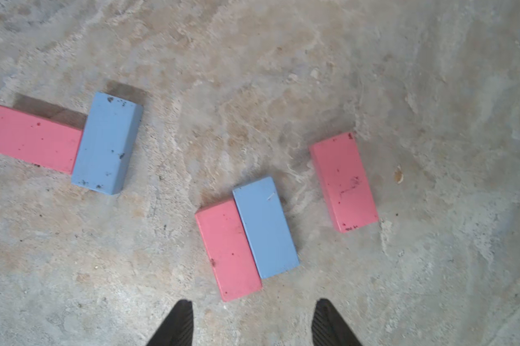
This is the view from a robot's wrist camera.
The true length of the blue block near 257,201, not its pixel size, is 6.0cm.
The blue block near 257,201 is approximately 2.8cm in width.
The actual length of the red block near 219,222 is close to 6.1cm.
The red block near 219,222 has a width of 2.8cm.
